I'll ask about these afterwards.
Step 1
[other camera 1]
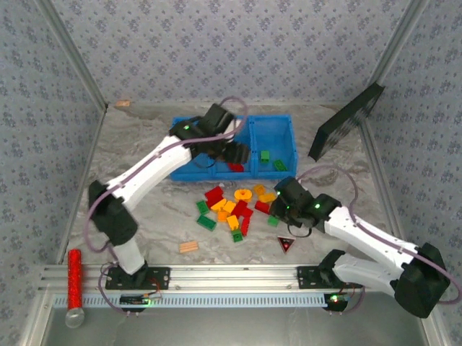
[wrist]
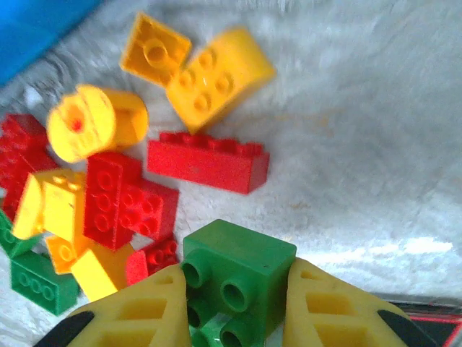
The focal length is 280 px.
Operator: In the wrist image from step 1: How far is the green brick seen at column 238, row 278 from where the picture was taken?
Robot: 7.7 cm.
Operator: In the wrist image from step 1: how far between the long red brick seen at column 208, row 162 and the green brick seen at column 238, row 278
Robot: 7.9 cm.
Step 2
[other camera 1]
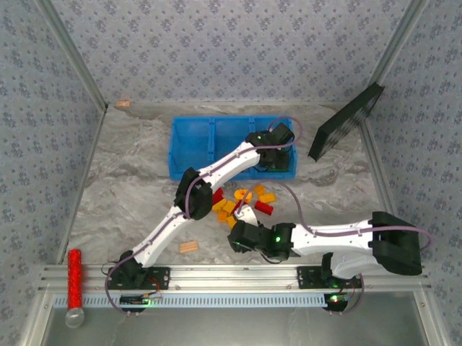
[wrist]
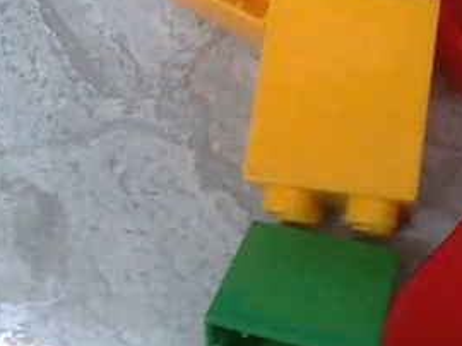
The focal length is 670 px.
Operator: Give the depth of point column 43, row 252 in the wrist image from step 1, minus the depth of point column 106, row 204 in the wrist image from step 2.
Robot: 10.5 cm.
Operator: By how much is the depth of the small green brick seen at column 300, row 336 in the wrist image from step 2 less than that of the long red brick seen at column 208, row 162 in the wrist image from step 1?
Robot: 3.1 cm.
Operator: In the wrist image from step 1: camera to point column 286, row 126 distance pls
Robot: 15.9 cm.
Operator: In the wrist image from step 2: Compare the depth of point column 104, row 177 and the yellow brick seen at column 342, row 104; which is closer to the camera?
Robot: The yellow brick seen at column 342, row 104.
